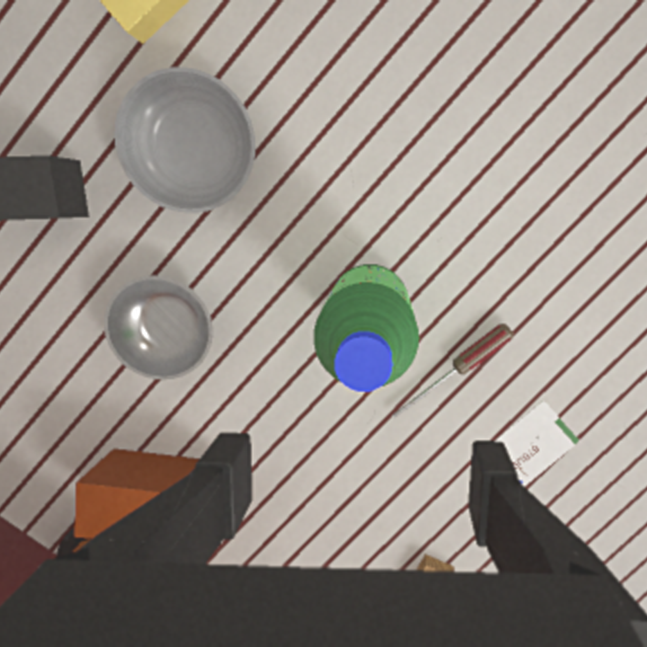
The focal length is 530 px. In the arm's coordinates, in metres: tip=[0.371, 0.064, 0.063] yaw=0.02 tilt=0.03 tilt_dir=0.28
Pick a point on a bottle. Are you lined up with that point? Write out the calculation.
Bottle: at (365, 317)
Where the gripper would land: (369, 363)
Offset right in the picture ≈ -0.004 m
Offset up in the picture ≈ 0.018 m
Picture right, in the arm's axes = (cos(yaw), sin(yaw)) = (cos(0.02), sin(0.02)) = (1.000, 0.020)
Picture up, in the arm's axes = (-sin(yaw), cos(yaw)) = (-0.020, 1.000)
Move = offset right × picture right + offset up × picture up = -0.004 × (1.000, 0.020) + 0.018 × (-0.020, 1.000) = (-0.004, 0.018) m
Target = tip + move = (0.371, 0.064) + (-0.004, 0.018) = (0.367, 0.082) m
Length of the move = √((-0.004)² + 0.018²) = 0.018 m
Lined up (within 0.02 m)? 0.018 < 0.02, so yes
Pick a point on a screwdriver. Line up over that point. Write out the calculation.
Screwdriver: at (469, 358)
Where the gripper would land: (369, 363)
Offset right in the picture ≈ 0.083 m
Offset up in the picture ≈ -0.044 m
Picture right, in the arm's axes = (cos(yaw), sin(yaw)) = (cos(0.02), sin(0.02)) = (1.000, 0.020)
Picture up, in the arm's axes = (-sin(yaw), cos(yaw)) = (-0.020, 1.000)
Move = offset right × picture right + offset up × picture up = 0.083 × (1.000, 0.020) + (-0.044) × (-0.020, 1.000) = (0.084, -0.042) m
Target = tip + move = (0.371, 0.064) + (0.084, -0.042) = (0.455, 0.022) m
Length of the move = √(0.084² + (-0.042)²) = 0.094 m
Lined up already (within 0.02 m)? 0.094 ≥ 0.02, so no
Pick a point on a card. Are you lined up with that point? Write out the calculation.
Card: at (538, 441)
Where the gripper would land: (369, 363)
Offset right in the picture ≈ 0.155 m
Offset up in the picture ≈ -0.126 m
Picture right, in the arm's axes = (cos(yaw), sin(yaw)) = (cos(0.02), sin(0.02)) = (1.000, 0.020)
Picture up, in the arm's axes = (-sin(yaw), cos(yaw)) = (-0.020, 1.000)
Move = offset right × picture right + offset up × picture up = 0.155 × (1.000, 0.020) + (-0.126) × (-0.020, 1.000) = (0.158, -0.123) m
Target = tip + move = (0.371, 0.064) + (0.158, -0.123) = (0.529, -0.059) m
Length of the move = √(0.158² + (-0.123)²) = 0.200 m
Lined up (within 0.02 m)? 0.200 ≥ 0.02, so no
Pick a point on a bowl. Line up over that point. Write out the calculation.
Bowl: at (159, 327)
Where the gripper would land: (369, 363)
Offset right in the picture ≈ -0.182 m
Offset up in the picture ≈ -0.027 m, ignoring height (the point only appears above the landing spot because of the viewpoint)
Picture right, in the arm's axes = (cos(yaw), sin(yaw)) = (cos(0.02), sin(0.02)) = (1.000, 0.020)
Picture up, in the arm's axes = (-sin(yaw), cos(yaw)) = (-0.020, 1.000)
Move = offset right × picture right + offset up × picture up = -0.182 × (1.000, 0.020) + (-0.027) × (-0.020, 1.000) = (-0.181, -0.031) m
Target = tip + move = (0.371, 0.064) + (-0.181, -0.031) = (0.190, 0.033) m
Length of the move = √((-0.181)² + (-0.031)²) = 0.184 m
Lined up already (within 0.02 m)? 0.184 ≥ 0.02, so no
